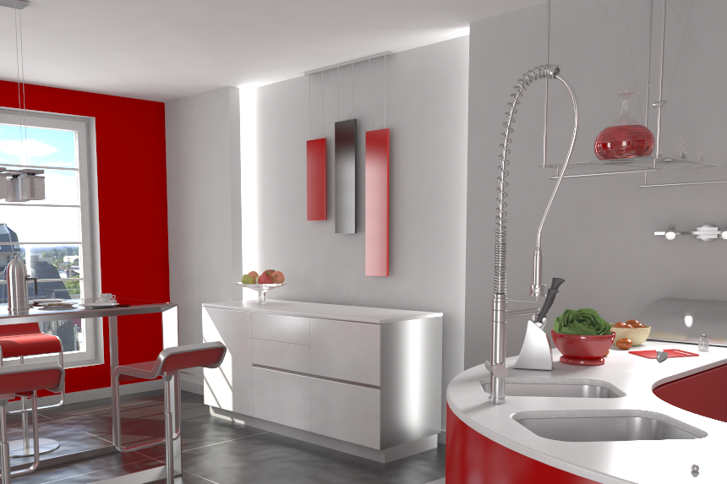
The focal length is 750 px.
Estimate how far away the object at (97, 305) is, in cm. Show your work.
Opposite edges: (79, 305), (119, 305)
True size: about 21.3 cm
Apparent size = 119 - 79 = 40 px
Depth = focal length * true size / apparent size = 750 * 21.3 / 40 = 399.4 cm
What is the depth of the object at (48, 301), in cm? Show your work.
Opposite edges: (30, 303), (65, 300)
True size: about 20.6 cm
Apparent size = sqrt((65 - 30)^2 + (303 - 300)^2) = 35 px
Depth = focal length * true size / apparent size = 750 * 20.6 / 35 = 441.4 cm
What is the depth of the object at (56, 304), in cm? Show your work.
Opposite edges: (35, 305), (73, 303)
True size: about 21.4 cm
Apparent size = sqrt((73 - 35)^2 + (305 - 303)^2) = 38 px
Depth = focal length * true size / apparent size = 750 * 21.4 / 38 = 422.4 cm
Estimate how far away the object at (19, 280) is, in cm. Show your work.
Opposite edges: (15, 254), (19, 313)
True size: about 31.6 cm
Apparent size = sqrt((19 - 15)^2 + (313 - 254)^2) = 59 px
Depth = focal length * true size / apparent size = 750 * 31.6 / 59 = 401.7 cm
